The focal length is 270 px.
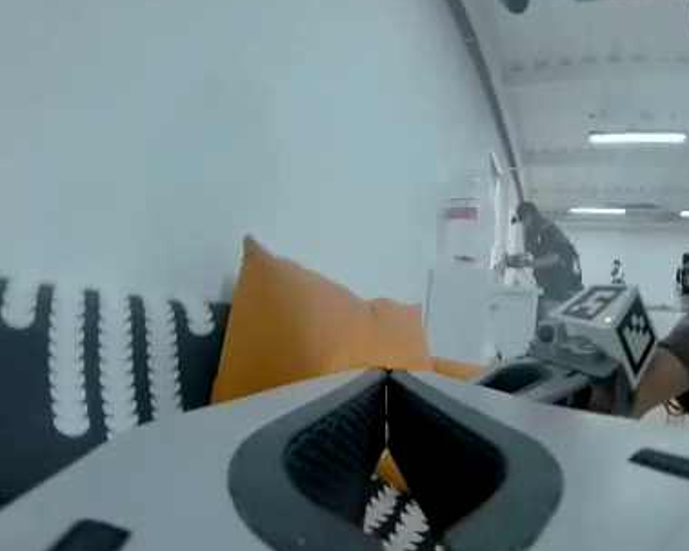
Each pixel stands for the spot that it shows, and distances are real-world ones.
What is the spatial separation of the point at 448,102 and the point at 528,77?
123.5cm

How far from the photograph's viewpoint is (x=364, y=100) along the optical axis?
796 mm

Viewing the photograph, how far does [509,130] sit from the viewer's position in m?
2.398

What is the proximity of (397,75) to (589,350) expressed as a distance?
115.9 cm

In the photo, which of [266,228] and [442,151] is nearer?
[266,228]

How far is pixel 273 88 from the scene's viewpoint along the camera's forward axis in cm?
54.3

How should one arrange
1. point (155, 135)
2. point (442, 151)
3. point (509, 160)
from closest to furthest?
point (155, 135) < point (442, 151) < point (509, 160)

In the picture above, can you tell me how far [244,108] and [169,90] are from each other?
0.157 m

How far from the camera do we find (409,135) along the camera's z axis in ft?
3.453

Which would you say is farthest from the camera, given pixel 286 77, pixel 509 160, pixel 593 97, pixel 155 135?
pixel 509 160

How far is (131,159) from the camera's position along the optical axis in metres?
0.374

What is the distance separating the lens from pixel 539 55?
58.89 inches

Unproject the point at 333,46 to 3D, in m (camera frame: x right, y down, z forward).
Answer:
(-0.051, -0.676, 0.652)

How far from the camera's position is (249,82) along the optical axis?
0.498 m

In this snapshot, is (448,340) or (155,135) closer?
(155,135)

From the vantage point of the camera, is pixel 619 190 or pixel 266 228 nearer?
pixel 266 228

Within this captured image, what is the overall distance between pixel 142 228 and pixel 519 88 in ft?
9.184

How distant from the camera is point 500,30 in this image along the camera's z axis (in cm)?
139.1

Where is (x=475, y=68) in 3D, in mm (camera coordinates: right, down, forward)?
(1115, -1801, 1809)

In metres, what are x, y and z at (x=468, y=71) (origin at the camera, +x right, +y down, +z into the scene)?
(0.948, -1.595, 1.658)

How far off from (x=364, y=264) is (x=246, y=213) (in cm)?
44.3

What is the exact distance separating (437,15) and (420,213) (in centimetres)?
132.3

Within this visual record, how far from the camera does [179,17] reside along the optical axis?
35.7 cm
